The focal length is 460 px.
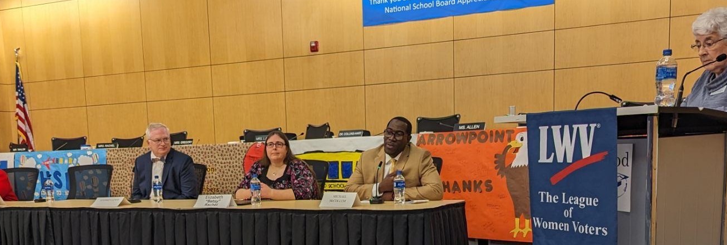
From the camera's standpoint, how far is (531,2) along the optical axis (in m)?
5.62

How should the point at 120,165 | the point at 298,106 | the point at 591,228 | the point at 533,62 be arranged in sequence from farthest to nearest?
the point at 298,106 > the point at 533,62 > the point at 120,165 > the point at 591,228

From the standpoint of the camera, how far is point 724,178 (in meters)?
1.33

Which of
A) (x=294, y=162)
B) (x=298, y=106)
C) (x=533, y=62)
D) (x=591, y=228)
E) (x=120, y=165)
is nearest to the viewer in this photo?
(x=591, y=228)

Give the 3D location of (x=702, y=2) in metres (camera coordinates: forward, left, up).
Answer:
(5.00, -3.62, 1.28)

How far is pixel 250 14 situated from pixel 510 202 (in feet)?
16.3

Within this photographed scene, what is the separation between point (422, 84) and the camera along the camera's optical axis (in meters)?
6.17

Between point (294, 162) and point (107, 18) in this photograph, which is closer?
point (294, 162)

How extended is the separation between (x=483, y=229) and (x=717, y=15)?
7.30 ft

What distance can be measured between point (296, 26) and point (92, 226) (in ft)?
15.4

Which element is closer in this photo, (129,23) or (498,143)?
(498,143)

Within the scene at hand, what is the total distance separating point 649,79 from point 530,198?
478 centimetres

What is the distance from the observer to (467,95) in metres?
5.99

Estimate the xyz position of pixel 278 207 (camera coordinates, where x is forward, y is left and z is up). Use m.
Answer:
(2.18, 0.40, -0.40)

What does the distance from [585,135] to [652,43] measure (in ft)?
15.9

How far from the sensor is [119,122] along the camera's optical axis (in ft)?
24.6

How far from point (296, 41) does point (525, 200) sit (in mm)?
4390

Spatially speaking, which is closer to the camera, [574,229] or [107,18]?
[574,229]

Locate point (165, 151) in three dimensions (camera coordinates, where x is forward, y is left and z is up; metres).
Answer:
(3.21, 1.39, -0.20)

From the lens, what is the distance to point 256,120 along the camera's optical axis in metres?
6.88

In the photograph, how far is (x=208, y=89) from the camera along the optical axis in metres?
7.08

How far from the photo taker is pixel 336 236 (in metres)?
2.01

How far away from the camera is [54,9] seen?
306 inches
